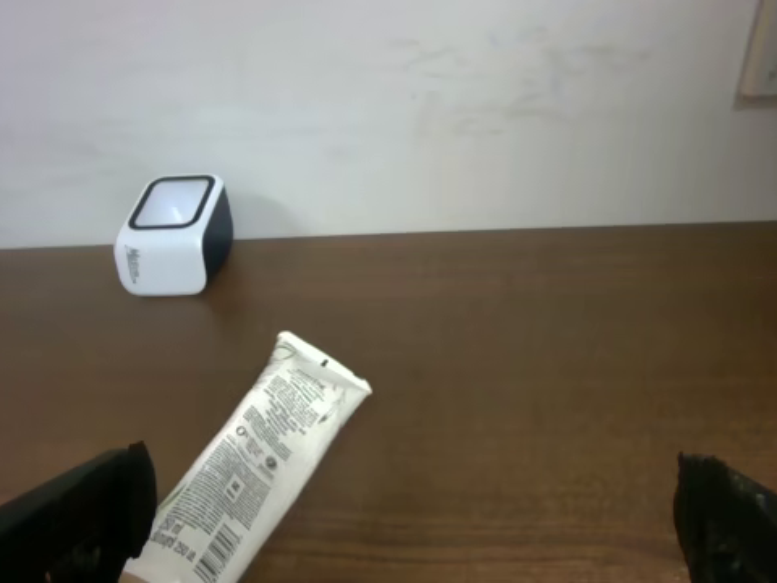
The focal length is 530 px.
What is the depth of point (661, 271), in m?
0.52
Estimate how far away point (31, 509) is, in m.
0.07
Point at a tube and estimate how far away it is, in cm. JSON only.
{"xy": [229, 502], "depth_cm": 25.5}
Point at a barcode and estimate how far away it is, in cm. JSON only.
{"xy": [220, 549], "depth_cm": 24.1}
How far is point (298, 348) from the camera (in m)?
0.36
